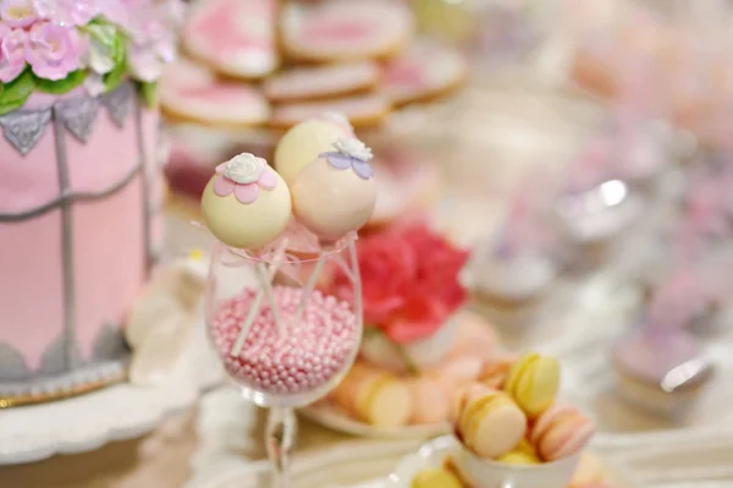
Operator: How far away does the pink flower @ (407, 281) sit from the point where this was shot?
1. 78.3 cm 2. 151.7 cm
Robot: 1.
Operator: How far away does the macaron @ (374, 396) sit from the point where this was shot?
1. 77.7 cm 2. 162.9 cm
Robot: 1.
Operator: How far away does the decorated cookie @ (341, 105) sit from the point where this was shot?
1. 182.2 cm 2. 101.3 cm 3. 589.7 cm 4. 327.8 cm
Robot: 2.
